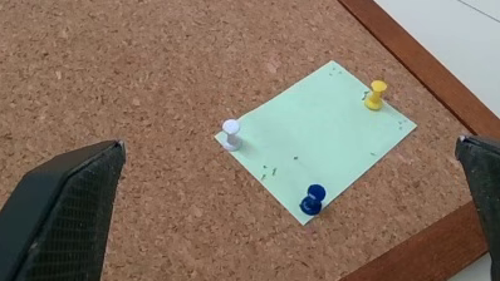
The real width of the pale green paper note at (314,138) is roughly 0.050 metres.
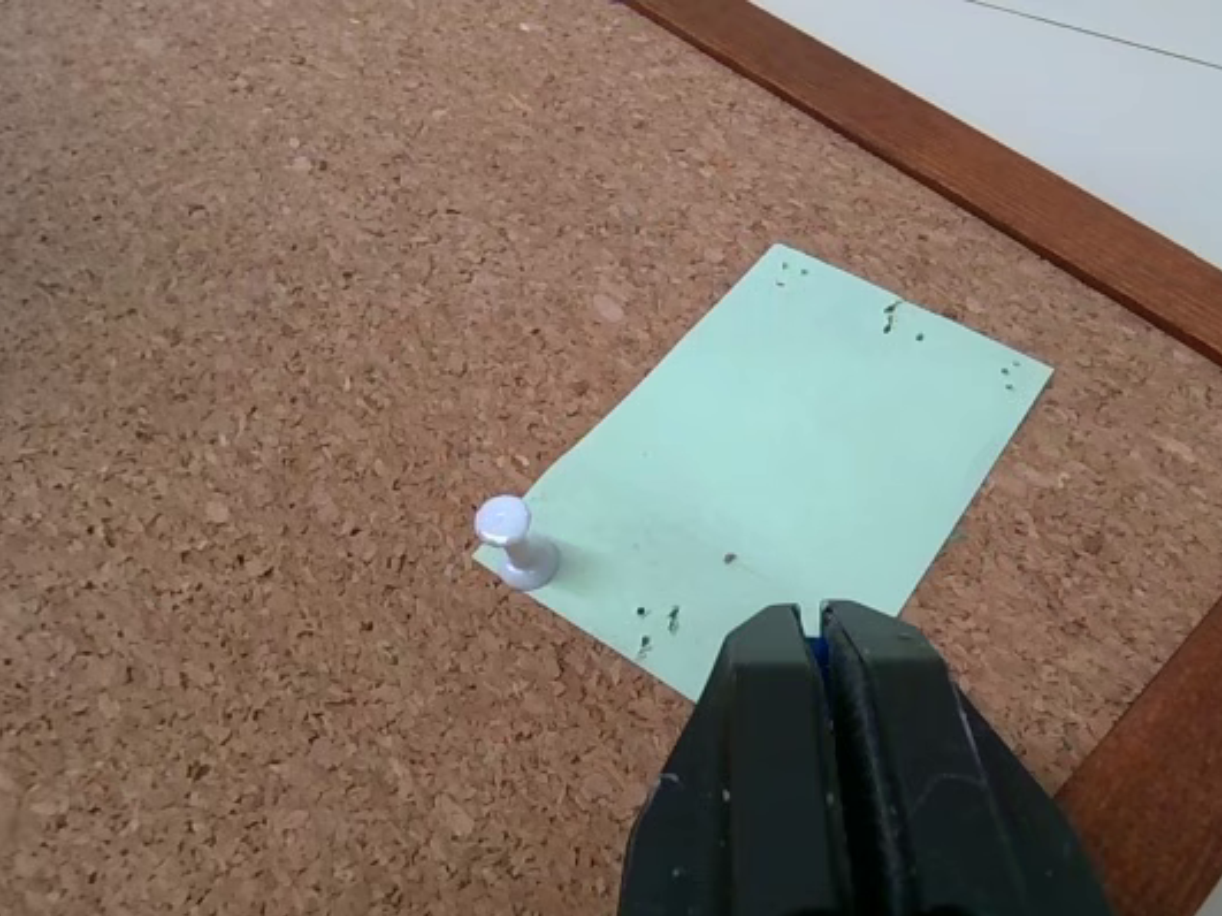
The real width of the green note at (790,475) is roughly 0.049 metres.
